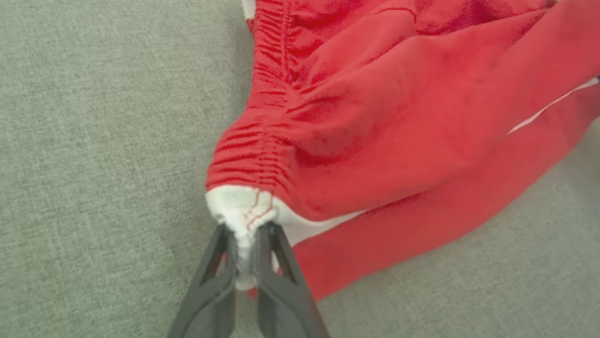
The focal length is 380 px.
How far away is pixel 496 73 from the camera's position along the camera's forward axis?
216 millimetres

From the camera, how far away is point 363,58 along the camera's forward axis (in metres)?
0.18

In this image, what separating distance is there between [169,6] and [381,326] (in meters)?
0.21

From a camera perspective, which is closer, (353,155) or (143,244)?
(143,244)

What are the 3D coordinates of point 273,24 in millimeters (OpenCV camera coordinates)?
(-13, -69, 191)

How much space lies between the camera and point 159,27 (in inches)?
8.23

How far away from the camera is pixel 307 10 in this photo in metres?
0.21

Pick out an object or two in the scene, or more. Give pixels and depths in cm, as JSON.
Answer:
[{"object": "garment", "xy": [402, 79], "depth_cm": 17.7}]

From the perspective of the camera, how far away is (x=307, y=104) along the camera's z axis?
148 millimetres

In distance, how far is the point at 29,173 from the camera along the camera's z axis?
0.13 meters

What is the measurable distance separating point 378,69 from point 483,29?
94 mm

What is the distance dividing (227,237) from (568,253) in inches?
8.03

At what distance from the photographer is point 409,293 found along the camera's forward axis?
162 millimetres

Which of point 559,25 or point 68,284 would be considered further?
point 559,25

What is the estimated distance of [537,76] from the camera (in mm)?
233

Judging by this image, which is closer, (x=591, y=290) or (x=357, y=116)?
(x=357, y=116)

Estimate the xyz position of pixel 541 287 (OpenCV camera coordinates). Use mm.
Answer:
(118, 59, 193)

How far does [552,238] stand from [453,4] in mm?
143
